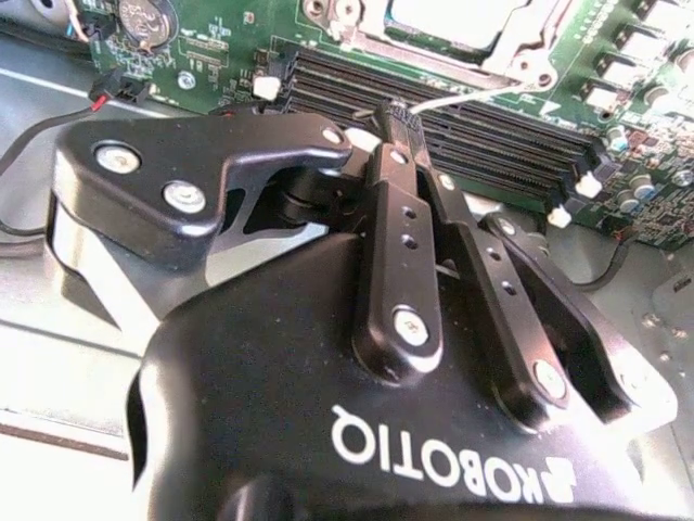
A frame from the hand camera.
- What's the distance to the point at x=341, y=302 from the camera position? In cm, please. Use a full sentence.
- In this image, the depth of the point at x=341, y=302 is roughly 6.7 cm.
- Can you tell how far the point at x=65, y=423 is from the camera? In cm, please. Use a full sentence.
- The point at x=65, y=423 appears at a camera distance of 11.6 cm.
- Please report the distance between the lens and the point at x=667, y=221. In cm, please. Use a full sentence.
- From where the picture was taken, the point at x=667, y=221 is about 21.2 cm away.
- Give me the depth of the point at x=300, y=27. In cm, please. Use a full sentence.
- From where the picture was taken, the point at x=300, y=27 is about 16.9 cm away.
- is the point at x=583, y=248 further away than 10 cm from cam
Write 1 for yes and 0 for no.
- 1
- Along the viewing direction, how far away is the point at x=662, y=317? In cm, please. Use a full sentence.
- The picture puts the point at x=662, y=317 at a depth of 19.0 cm.
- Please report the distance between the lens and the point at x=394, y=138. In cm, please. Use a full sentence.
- Measured from the camera, the point at x=394, y=138 is 11.9 cm away.
